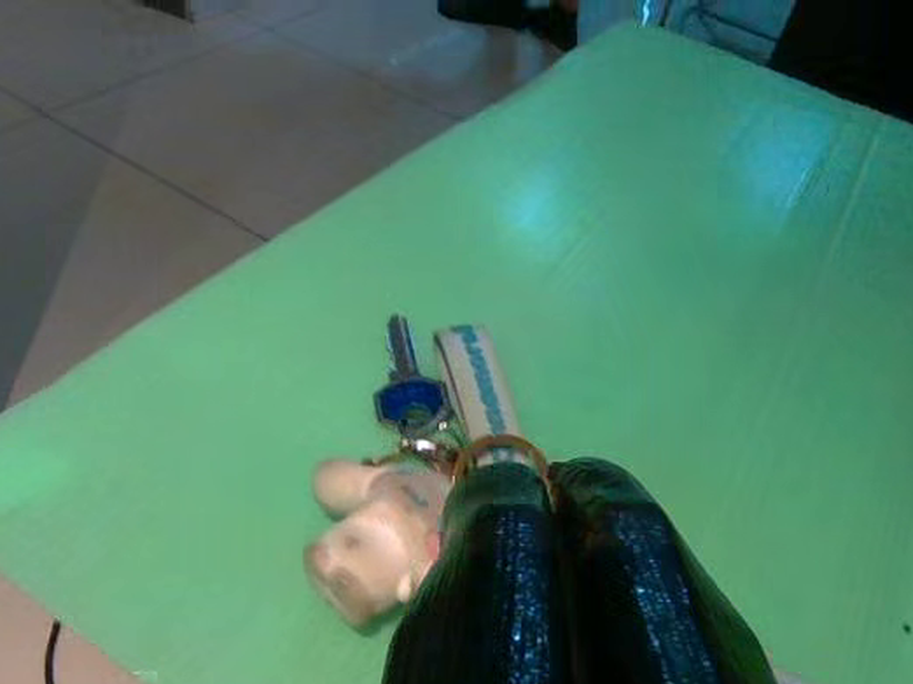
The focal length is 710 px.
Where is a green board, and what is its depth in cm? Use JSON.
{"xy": [751, 289], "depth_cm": 24.3}
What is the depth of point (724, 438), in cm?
19.4
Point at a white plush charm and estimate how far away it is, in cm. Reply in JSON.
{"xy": [371, 560], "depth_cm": 13.9}
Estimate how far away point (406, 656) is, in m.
0.063
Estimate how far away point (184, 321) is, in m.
0.184
